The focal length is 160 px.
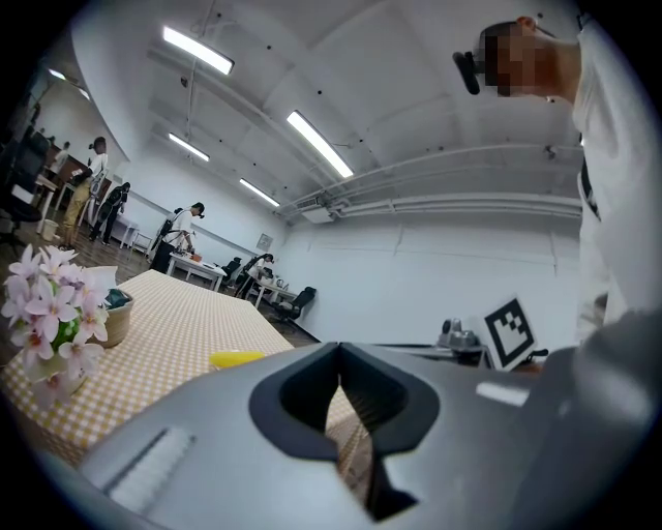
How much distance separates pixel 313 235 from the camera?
14.602 ft

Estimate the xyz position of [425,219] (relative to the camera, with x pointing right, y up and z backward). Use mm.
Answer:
(1610, 783, -2488)

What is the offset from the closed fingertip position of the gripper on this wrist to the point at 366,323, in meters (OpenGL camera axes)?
(0.522, -0.932, -2.356)

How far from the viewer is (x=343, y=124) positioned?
80.89 inches

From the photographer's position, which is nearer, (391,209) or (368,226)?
(391,209)

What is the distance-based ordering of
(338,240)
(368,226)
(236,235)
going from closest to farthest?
(368,226)
(338,240)
(236,235)

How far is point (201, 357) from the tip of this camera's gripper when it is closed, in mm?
478

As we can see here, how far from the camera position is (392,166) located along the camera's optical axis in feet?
6.406

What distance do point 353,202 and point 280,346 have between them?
343.8 cm

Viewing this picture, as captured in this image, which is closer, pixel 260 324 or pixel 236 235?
pixel 260 324

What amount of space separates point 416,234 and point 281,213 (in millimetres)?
4358

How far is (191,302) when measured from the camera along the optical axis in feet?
2.051

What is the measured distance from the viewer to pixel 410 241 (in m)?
2.541

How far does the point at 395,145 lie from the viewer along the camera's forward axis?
2157 millimetres

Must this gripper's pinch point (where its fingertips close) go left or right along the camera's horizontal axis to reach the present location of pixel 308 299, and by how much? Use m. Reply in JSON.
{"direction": "left", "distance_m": 0.571}

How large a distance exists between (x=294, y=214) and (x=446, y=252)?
427.5 centimetres

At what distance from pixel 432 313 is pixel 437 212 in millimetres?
1718

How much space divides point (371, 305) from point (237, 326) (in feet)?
7.292

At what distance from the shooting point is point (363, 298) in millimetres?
2688

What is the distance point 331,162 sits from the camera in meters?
2.021

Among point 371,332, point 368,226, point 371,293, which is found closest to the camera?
point 371,332

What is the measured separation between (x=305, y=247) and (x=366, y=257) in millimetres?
2105

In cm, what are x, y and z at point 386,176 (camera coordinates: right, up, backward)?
(101.6, 172.8, -276.0)

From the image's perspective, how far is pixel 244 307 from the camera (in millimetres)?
986

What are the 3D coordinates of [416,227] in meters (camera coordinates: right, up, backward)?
(1.454, 0.658, -2.562)

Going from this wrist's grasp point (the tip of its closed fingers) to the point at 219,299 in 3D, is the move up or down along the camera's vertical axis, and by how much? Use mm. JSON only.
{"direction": "down", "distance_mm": 187}

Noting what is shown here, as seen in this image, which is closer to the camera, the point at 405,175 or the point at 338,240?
the point at 405,175
